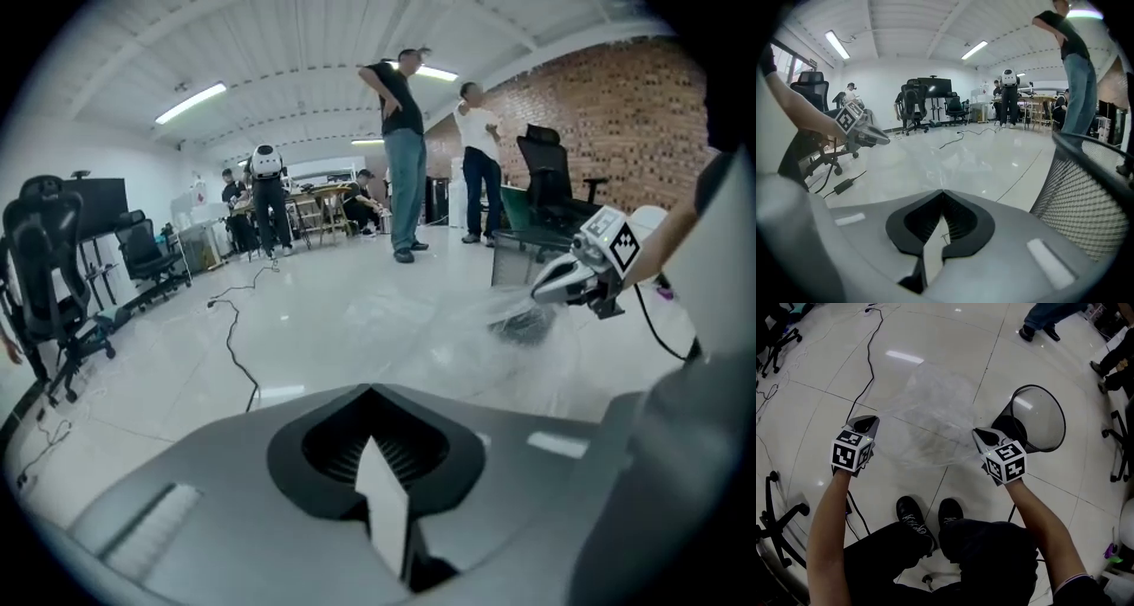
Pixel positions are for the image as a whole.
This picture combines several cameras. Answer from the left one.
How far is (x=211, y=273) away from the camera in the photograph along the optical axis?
2.051 meters

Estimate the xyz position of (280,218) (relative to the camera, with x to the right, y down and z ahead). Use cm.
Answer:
(-112.7, -100.4, 192.4)

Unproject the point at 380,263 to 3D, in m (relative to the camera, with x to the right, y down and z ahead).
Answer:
(0.054, -0.258, 1.215)

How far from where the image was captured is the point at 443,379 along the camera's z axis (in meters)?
0.353

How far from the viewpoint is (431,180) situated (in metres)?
3.581

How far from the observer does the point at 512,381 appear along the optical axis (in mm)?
309

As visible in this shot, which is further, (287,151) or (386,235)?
(287,151)

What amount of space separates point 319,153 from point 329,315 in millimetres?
6056

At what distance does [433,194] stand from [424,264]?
3.598m

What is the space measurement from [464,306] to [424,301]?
0.156 meters

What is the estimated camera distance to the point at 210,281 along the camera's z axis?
1612mm

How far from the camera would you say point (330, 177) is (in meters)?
4.821

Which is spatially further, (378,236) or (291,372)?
(378,236)

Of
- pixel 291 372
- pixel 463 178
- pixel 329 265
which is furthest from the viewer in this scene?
pixel 463 178

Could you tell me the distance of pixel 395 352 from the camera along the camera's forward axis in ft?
1.462

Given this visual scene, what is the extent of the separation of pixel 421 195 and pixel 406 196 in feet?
0.908

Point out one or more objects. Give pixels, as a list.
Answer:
- film (472, 332)
- bag (525, 324)

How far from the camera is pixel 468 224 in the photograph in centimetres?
161.7
